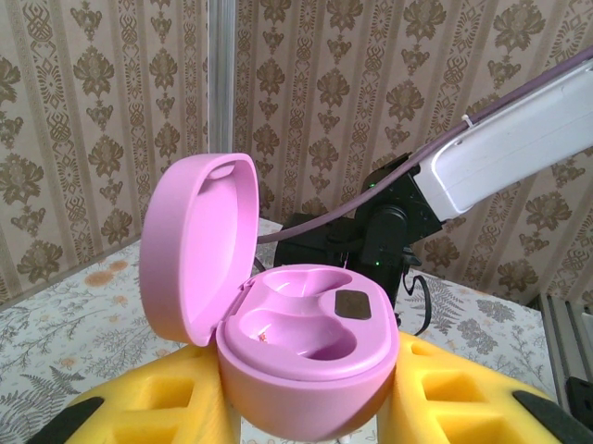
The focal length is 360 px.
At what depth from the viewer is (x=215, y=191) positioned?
95mm

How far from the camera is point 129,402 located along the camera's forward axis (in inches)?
2.40

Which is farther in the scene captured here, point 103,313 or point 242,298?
point 103,313

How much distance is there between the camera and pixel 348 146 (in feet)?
2.398

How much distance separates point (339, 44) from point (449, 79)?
0.208 meters

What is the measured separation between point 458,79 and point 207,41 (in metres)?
0.497

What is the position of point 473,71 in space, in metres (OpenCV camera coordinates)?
(0.285, -0.249, 0.589)

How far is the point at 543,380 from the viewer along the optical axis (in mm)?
485

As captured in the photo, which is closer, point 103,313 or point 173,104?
point 103,313

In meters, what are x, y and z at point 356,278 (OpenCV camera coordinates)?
(0.016, 0.016, 0.102)

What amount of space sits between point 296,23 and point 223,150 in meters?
0.321

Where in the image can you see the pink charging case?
[311, 355]

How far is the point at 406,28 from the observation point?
0.608 m

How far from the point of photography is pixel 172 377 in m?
0.068

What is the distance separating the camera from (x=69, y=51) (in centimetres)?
51.0

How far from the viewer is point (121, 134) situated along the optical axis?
62.8 cm

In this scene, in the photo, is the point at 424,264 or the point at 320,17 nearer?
the point at 320,17

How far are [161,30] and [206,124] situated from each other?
0.721 ft
